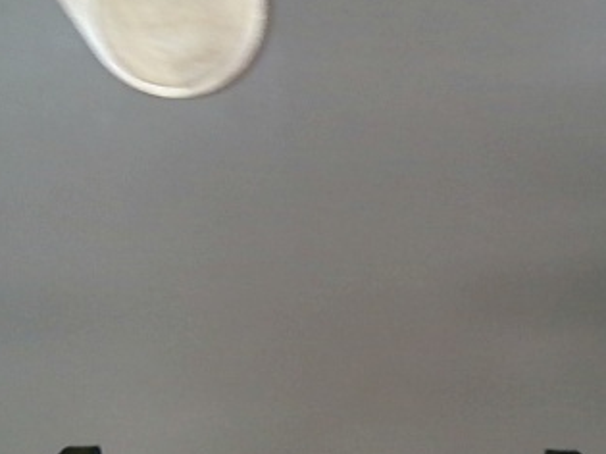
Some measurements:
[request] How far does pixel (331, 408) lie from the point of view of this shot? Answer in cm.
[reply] around 62.3 centimeters
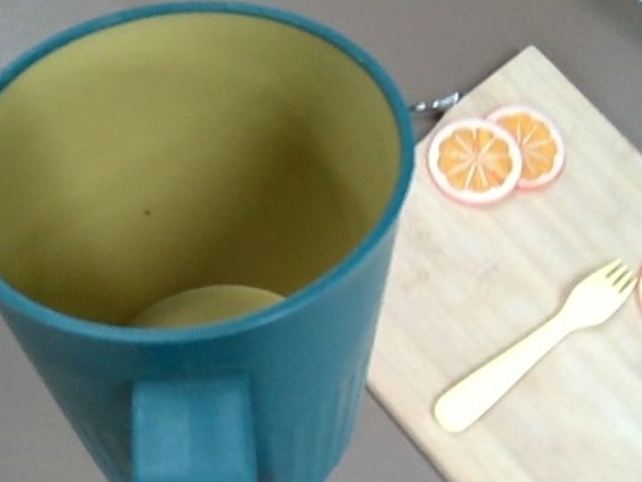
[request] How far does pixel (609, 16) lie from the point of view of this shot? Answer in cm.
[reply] around 54.4 centimeters
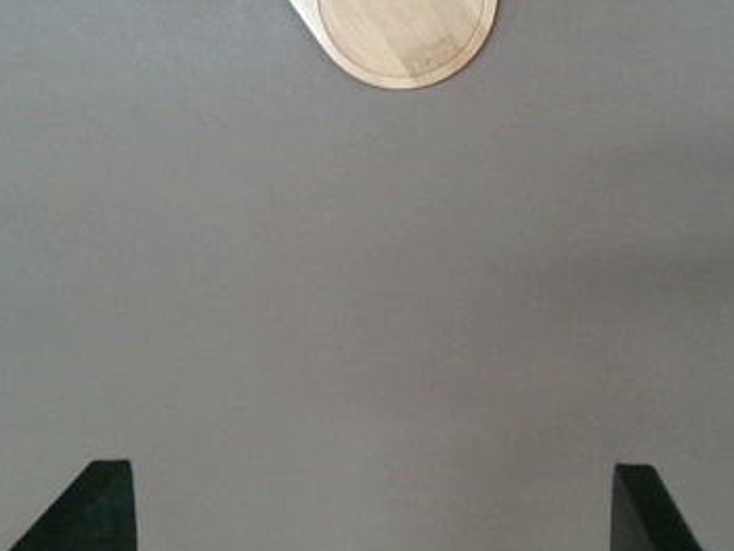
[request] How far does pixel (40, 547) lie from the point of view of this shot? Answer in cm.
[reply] around 12.6 centimeters
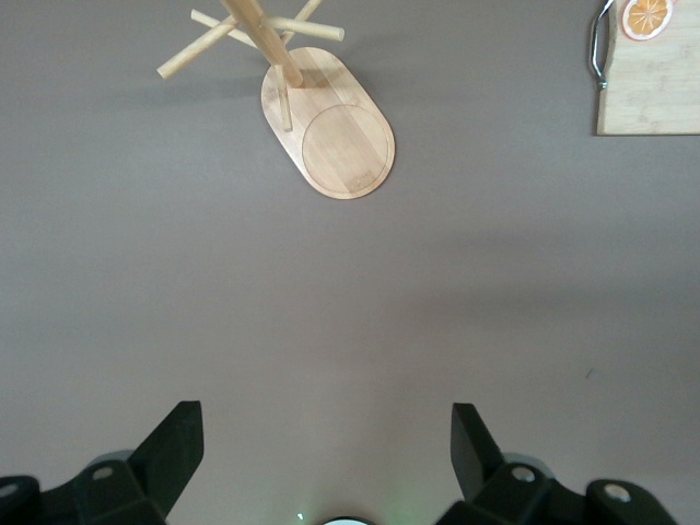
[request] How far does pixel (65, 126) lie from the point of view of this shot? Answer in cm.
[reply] around 60.6 centimeters
